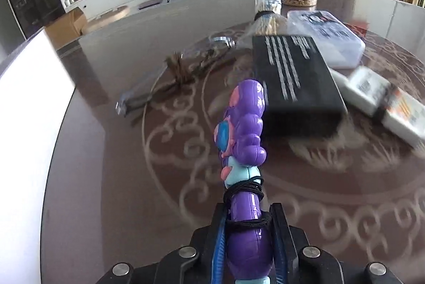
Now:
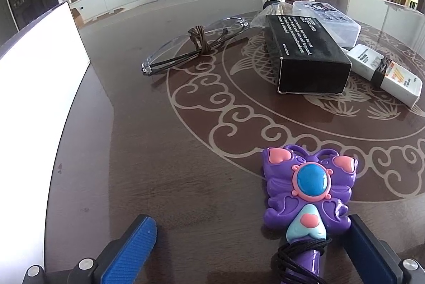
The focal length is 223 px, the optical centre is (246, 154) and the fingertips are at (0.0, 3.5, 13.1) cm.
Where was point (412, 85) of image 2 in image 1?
[420, 122]
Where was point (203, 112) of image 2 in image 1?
[175, 169]
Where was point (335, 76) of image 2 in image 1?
[325, 120]
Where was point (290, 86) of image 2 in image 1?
[273, 131]
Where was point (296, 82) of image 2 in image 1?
[280, 128]
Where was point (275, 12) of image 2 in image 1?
[266, 28]
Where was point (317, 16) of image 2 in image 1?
[313, 33]
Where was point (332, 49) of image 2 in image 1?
[324, 86]
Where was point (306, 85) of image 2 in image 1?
[292, 130]
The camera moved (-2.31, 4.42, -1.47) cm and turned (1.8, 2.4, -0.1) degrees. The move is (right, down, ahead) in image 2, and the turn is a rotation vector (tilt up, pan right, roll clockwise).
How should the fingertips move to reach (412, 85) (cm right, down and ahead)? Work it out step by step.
Same point in image 1: (420, 122)
Lens distortion: too large to triangulate
Estimated depth ~ 16.1 cm
Right of the camera ~ 15.8 cm
Down from the camera ~ -6.6 cm
Offset = (right, down, depth) - fingertips = (15.8, -6.6, 16.1) - (0.0, 3.5, 13.1) = (15.8, -10.1, 3.0) cm
Would closing now pinch that exact spot? no
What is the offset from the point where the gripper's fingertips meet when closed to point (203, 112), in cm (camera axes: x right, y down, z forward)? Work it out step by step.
Same point in image 1: (175, 169)
Lens distortion: small
Corrected for the turn = (175, 169) rotated by (-1.8, -2.4, 0.1) degrees = (164, 176)
Disparity in y = 176 - 112 = 64 px
Pixels from centre = 176 - 154 = 22 px
Depth = (focal length * move down - pixels from centre * move ahead) / disparity = (223 * 4.42 - 22 * (-1.47)) / 64 = (985.66 - (-32.34)) / 64 = 1018 / 64 = 15.9 cm
Right of the camera ~ -3.2 cm
Down from the camera ~ -3.1 cm
Offset = (right, down, depth) - fingertips = (-3.2, -3.1, 15.9) - (0.0, 3.5, 13.1) = (-3.2, -6.6, 2.8) cm
Would closing now pinch that exact spot? no
